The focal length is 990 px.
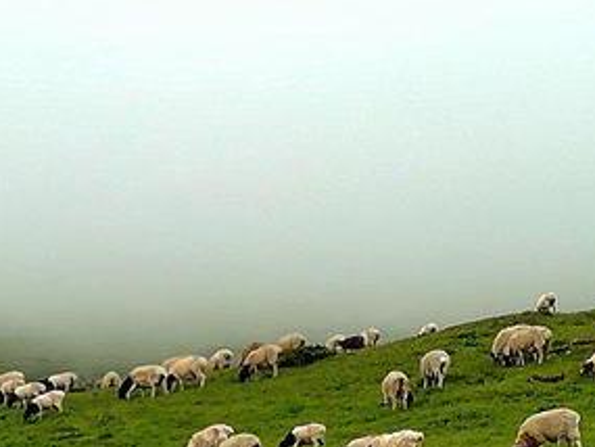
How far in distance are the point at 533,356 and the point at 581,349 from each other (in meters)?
2.03

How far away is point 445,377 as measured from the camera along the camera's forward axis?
40554 mm

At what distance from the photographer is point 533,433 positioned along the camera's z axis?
25.0m

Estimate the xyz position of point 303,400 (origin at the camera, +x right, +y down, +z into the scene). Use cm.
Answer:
(25, 738, 4098)

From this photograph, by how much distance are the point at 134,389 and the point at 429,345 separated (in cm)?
1461

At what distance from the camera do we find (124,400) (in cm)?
4665

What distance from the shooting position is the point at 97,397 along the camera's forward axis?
4883cm

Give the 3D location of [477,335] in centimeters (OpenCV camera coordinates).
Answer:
(868, 544, 4800)

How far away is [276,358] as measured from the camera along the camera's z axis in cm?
4927

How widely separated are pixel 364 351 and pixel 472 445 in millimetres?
22572

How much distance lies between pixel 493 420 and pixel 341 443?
4.97 meters

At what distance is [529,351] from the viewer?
41.5m

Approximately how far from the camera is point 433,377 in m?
40.4

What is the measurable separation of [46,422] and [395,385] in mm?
15854

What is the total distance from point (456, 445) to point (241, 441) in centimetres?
673

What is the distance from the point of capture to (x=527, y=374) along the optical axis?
1497 inches

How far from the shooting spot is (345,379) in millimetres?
43916

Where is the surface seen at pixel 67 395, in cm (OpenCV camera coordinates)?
(-1191, 894, 5044)
